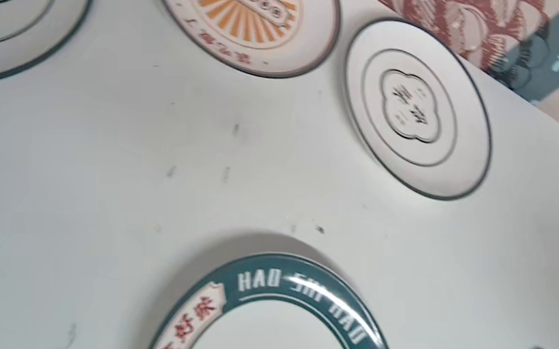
The range from the camera to the point at (171,216) is 12.5 inches.
Seen from the camera, the point at (346,171) lies at a depth of 15.5 inches.
Measured from the camera, the point at (354,16) is 18.0 inches away.
The camera is separated from the point at (520,322) by 17.0 inches.
From the lens, the point at (212,259) is about 12.7 inches away.
From the look of it, the point at (478,291) is 16.6 inches from the camera.
The point at (466,315) appears at a camera distance of 16.0 inches.
